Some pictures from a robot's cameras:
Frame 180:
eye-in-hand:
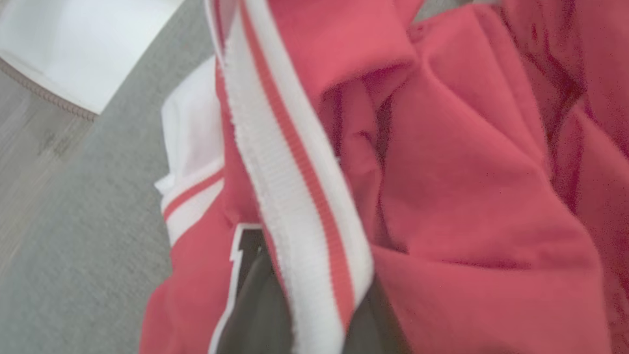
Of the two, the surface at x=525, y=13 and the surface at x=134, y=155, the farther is the surface at x=134, y=155.
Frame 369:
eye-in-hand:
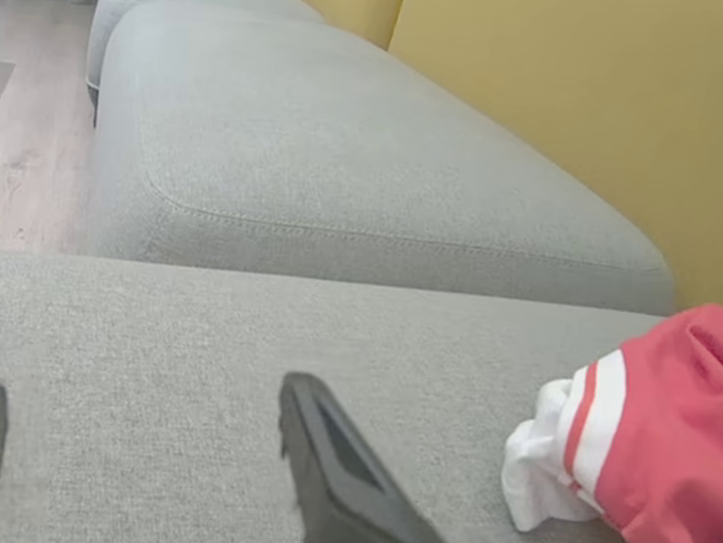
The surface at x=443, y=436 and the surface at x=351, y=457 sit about 24.1 cm from each other.
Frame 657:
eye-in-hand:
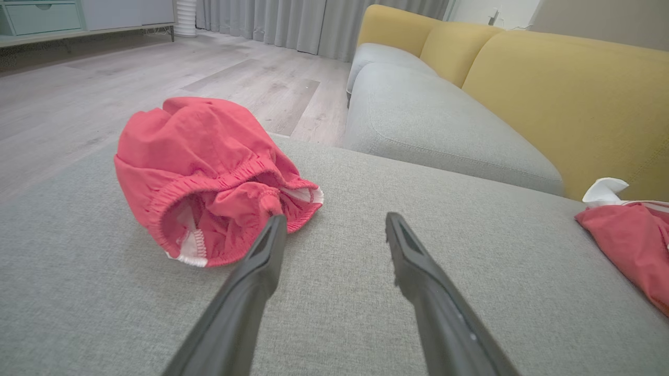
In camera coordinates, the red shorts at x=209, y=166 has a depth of 20.1 cm.
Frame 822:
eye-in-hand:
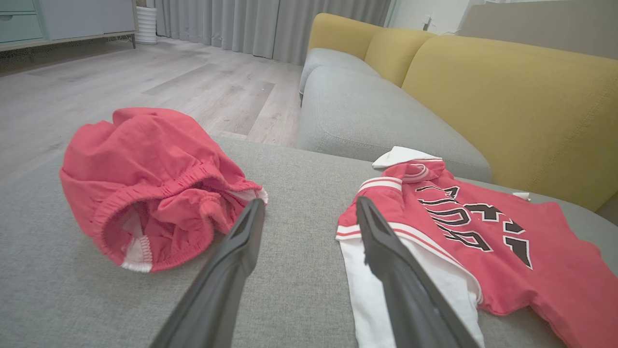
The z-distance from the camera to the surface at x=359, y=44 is 251.4 cm.
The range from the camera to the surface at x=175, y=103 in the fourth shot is 141.1 cm.
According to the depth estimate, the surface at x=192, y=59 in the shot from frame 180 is 15.8 cm from the camera.
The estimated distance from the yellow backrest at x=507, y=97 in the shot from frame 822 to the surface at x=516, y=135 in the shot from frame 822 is 14.7 cm.
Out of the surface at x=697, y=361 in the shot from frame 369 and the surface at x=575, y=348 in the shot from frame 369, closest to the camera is the surface at x=697, y=361 in the shot from frame 369.
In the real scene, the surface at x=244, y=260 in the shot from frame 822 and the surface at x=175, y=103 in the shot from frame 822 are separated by 163.2 cm, point to point.
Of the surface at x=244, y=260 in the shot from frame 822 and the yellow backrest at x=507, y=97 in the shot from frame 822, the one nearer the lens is the surface at x=244, y=260 in the shot from frame 822.
